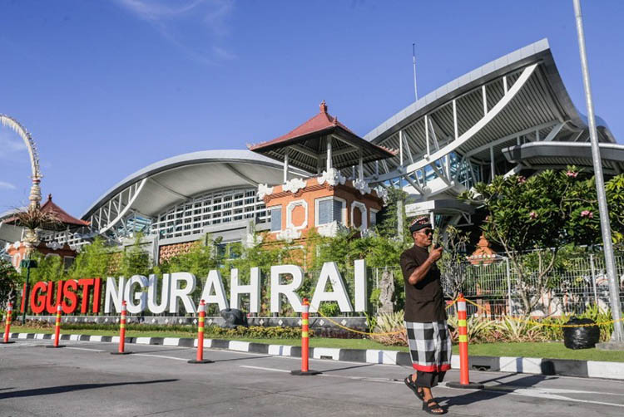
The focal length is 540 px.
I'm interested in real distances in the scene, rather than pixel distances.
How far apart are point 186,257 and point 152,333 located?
788 cm

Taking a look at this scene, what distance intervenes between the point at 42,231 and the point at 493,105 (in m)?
39.1

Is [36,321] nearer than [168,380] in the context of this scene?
No

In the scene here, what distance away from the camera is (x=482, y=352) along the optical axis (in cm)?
959

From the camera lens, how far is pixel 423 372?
4602 mm

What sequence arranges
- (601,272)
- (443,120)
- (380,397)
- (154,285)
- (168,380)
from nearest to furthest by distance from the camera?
(380,397) < (168,380) < (601,272) < (154,285) < (443,120)

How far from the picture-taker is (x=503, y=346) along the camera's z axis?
10344 millimetres

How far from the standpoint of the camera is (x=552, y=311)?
15.3m

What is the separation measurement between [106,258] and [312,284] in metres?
15.4

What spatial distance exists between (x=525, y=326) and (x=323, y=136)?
18760 mm

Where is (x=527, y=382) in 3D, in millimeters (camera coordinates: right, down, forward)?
(2729, 2203, 6801)

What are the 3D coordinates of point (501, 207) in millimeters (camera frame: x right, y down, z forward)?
(5026, -33, 14289)

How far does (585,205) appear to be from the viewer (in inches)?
512

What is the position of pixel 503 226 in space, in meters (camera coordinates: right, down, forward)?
(5.08, 0.47, 14.24)

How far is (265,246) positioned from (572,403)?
21.6 m

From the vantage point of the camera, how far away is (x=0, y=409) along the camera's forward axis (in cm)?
455

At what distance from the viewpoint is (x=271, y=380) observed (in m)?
6.71

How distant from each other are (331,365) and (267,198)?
69.2 ft

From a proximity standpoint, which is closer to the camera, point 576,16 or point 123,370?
point 123,370

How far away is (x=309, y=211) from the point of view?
27766mm

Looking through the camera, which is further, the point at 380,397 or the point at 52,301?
the point at 52,301

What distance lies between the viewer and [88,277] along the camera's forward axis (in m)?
28.1

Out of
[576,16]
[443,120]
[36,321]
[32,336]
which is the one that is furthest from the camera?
[443,120]
